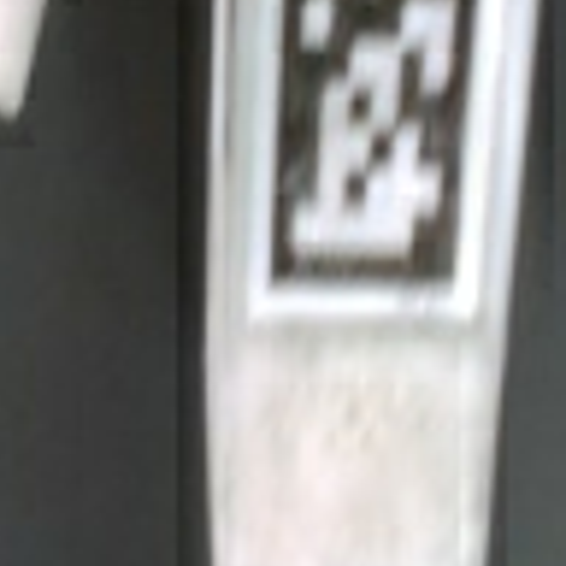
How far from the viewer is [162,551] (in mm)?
138

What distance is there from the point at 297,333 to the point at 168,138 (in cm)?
3.4

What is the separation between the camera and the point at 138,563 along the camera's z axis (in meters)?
0.14

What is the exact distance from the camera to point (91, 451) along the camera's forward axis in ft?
0.43

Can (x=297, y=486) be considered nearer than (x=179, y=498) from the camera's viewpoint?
Yes

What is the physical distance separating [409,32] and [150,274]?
49mm

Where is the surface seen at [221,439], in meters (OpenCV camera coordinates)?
(-0.007, 0.009, 0.101)

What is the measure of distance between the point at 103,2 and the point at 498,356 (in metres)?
0.06

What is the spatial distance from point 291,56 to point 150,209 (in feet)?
0.13

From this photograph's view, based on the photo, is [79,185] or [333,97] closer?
[333,97]

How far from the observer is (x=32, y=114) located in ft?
0.39

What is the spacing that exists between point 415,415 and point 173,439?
4.4 centimetres

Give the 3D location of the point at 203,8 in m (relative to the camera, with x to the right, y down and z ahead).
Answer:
(-0.010, -0.020, 0.120)

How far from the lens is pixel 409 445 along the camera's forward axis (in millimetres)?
102

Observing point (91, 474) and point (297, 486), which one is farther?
point (91, 474)

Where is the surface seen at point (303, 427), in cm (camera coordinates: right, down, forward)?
(0.2, 0.9, 10.0)

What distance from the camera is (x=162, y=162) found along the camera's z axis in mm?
124

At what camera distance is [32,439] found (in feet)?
0.43

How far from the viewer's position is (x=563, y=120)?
0.13 metres

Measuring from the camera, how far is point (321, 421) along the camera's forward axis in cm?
10.1
